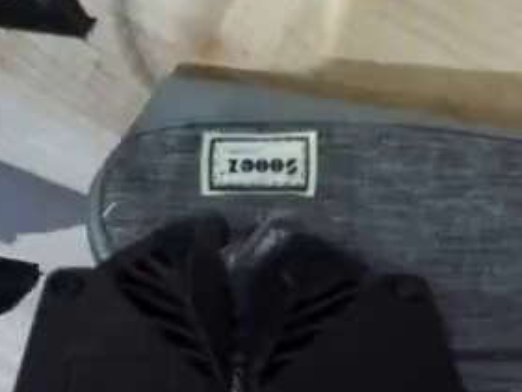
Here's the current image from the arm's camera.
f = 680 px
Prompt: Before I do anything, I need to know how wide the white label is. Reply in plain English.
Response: A grasp on the white label requires a jaw opening of about 2.0 centimetres.

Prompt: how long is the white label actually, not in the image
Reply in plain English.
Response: In the real world, the longest dimension of the white label is about 3.8 centimetres.

